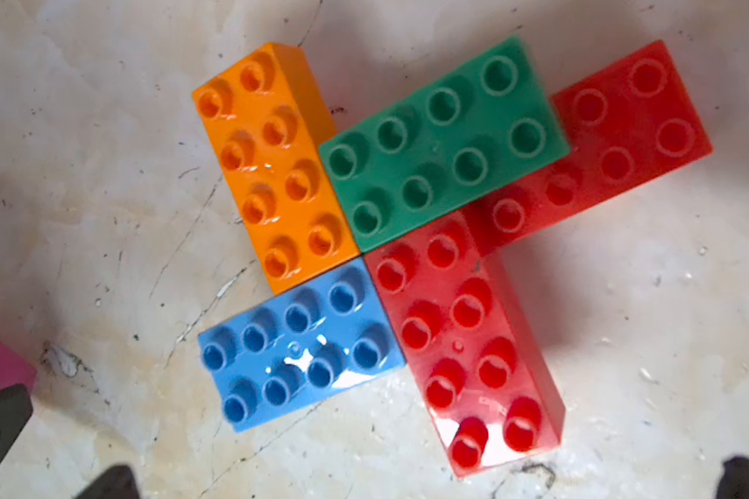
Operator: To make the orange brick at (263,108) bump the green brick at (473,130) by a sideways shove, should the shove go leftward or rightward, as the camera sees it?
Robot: Rightward
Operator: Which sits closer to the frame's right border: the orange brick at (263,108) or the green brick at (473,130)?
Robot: The green brick
